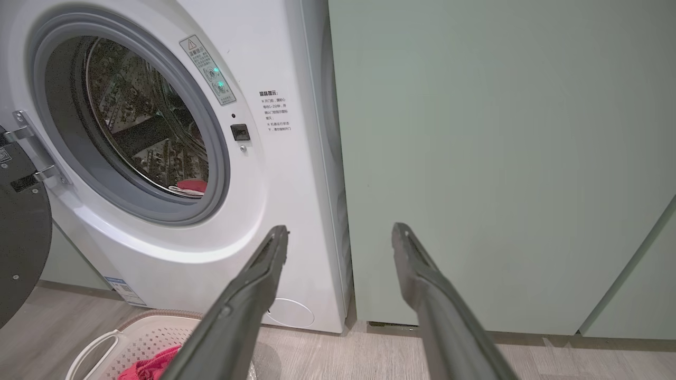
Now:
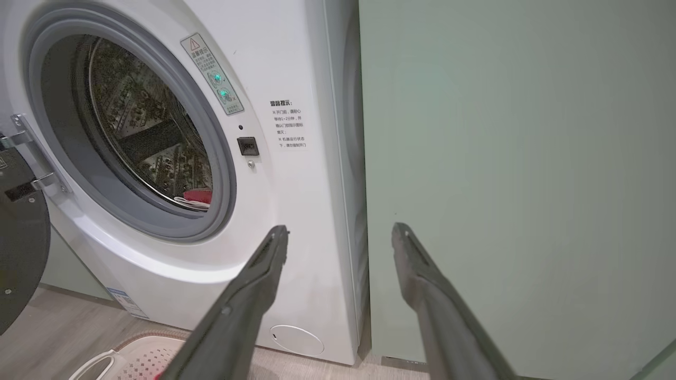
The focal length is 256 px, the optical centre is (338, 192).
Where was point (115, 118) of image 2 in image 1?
[107, 114]
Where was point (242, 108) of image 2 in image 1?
[234, 99]
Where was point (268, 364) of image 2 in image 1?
[263, 338]
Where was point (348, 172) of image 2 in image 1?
[327, 152]
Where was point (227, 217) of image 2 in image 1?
[222, 198]
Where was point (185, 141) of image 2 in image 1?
[173, 136]
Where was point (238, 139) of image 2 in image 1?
[232, 126]
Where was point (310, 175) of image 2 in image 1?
[295, 155]
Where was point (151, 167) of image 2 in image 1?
[143, 160]
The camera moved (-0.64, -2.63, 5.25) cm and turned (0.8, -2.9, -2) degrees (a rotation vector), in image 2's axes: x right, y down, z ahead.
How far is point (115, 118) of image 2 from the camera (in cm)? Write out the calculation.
In image 1: (107, 114)
Lens distortion: too large to triangulate
Depth by eye ≈ 53.3 cm
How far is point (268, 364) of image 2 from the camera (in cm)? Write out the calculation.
In image 1: (263, 338)
Lens distortion: small
Without the rotation = (263, 338) rotated by (-0.8, 2.9, 2) degrees = (271, 338)
Parallax in y = 338 − 364 = -26 px
Pixels from centre = 338 − 192 = 146 px
Depth = (focal length × move down − pixels from centre × move ahead) ÷ parallax = (256 × (-2.63) − 146 × 5.25) ÷ (-26) = (-673.28 − 766.5) ÷ (-26) = -1439.78 ÷ (-26) = 55.4 cm
